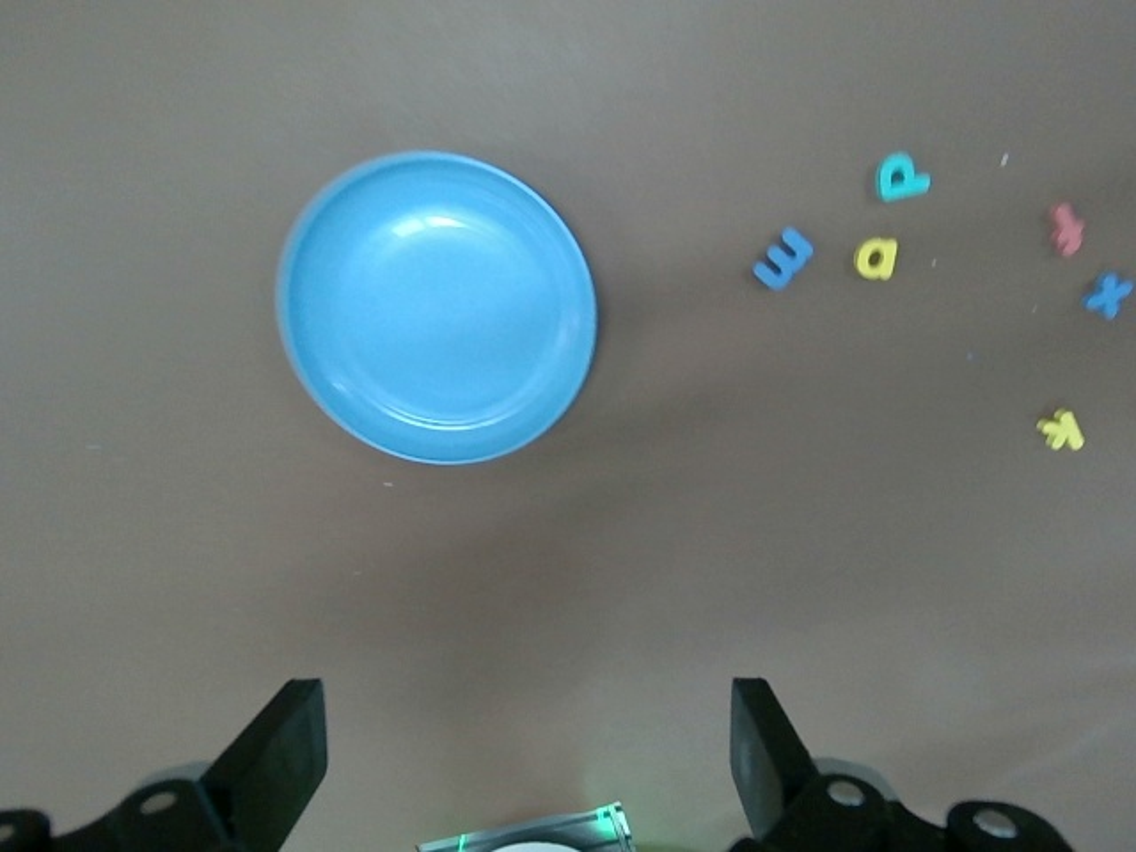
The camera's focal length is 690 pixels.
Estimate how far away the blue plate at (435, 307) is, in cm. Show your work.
True size ≈ 19.8 cm
Opposite edges: (277, 308), (597, 308)
Apparent size = 597 − 277 = 320 px
Distance = focal length × true size ÷ apparent size = 690 × 19.8 ÷ 320 = 42.7 cm
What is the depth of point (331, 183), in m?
0.426
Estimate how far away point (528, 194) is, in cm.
40.7
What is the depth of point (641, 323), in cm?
46.4
